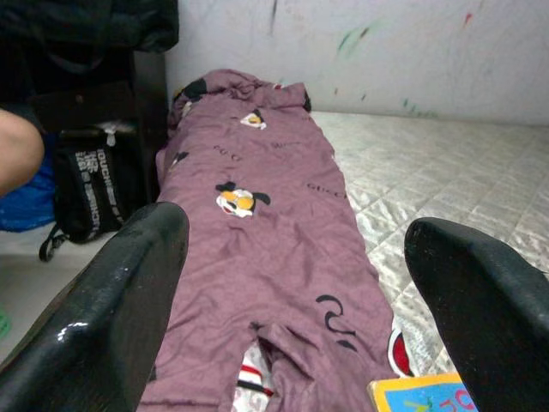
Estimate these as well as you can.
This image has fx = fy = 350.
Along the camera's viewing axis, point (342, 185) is 86.6 centimeters out.
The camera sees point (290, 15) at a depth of 123.6 centimeters.
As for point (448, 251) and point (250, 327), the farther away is point (250, 327).
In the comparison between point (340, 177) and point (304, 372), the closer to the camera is point (304, 372).
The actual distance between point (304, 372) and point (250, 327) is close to 10.2 centimeters.
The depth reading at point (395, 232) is 73.5 centimeters.
